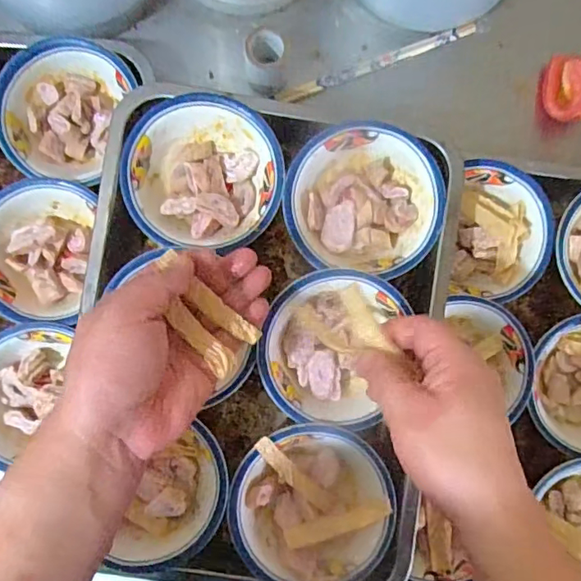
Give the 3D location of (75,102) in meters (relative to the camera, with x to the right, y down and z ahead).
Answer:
(-0.193, -0.169, 0.478)

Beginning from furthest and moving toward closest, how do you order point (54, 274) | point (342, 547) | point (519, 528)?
1. point (54, 274)
2. point (342, 547)
3. point (519, 528)

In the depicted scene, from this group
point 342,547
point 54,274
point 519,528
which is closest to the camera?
point 519,528

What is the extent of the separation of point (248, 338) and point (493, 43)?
0.386m

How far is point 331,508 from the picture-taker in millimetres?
436

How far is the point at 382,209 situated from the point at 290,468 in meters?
0.226

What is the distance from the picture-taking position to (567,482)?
480 millimetres

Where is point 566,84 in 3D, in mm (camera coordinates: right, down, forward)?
(256, -191, 492)

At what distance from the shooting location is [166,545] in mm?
424

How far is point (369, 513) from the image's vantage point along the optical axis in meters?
0.420

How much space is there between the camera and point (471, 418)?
29.8 centimetres

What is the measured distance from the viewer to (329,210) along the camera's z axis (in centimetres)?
45.3

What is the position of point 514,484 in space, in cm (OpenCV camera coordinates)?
(12.1, 10.5, 28.8)

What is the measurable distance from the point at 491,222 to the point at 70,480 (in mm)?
382

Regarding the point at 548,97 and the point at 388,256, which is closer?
the point at 388,256

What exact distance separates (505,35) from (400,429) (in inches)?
16.22

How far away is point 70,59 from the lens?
47.9cm

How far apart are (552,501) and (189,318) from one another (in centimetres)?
37.0

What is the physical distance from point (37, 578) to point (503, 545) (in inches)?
9.52

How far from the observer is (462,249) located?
487mm

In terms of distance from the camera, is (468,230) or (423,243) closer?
(423,243)

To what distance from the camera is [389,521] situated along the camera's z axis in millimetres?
417

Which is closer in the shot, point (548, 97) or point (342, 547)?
point (342, 547)
